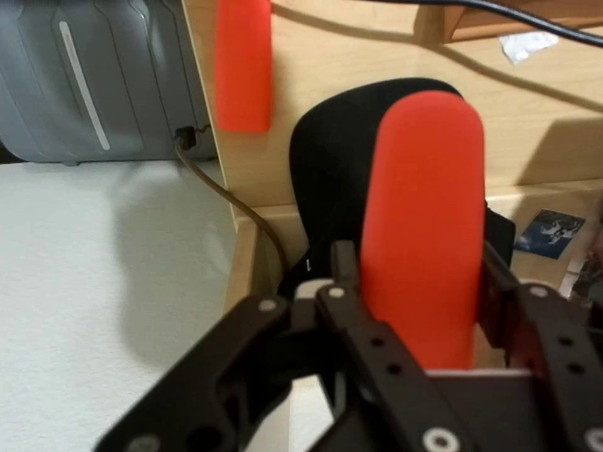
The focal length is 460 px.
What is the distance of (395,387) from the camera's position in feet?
0.268

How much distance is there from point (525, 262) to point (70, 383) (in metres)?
0.599

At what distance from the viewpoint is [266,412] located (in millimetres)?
116

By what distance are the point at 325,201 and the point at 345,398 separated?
0.956ft

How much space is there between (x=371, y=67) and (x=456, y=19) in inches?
3.10

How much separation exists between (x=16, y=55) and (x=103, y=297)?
1.634 ft

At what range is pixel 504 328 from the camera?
5.22 inches

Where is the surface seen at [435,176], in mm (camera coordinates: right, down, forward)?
(43, -16, 146)

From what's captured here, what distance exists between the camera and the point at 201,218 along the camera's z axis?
36.61 inches

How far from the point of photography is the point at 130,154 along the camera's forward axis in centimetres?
101.5

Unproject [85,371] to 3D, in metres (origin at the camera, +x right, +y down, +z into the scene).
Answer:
(-0.298, 0.203, 0.658)

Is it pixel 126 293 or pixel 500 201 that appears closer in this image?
pixel 500 201

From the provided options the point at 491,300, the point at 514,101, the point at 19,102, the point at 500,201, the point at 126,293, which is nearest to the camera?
the point at 491,300

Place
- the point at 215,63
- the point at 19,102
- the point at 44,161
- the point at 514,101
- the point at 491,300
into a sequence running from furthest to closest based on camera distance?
the point at 44,161
the point at 19,102
the point at 514,101
the point at 215,63
the point at 491,300

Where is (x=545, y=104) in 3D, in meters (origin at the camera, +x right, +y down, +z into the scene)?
(0.201, -0.100, 0.368)

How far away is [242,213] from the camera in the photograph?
16.66 inches

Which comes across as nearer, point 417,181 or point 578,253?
point 417,181

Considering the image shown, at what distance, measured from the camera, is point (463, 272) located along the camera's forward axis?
145 millimetres

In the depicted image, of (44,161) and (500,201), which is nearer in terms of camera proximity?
(500,201)

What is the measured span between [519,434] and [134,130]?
1004 mm

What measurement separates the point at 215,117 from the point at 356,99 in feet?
0.373

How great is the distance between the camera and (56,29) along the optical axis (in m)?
0.867

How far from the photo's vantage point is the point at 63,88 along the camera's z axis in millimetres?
929
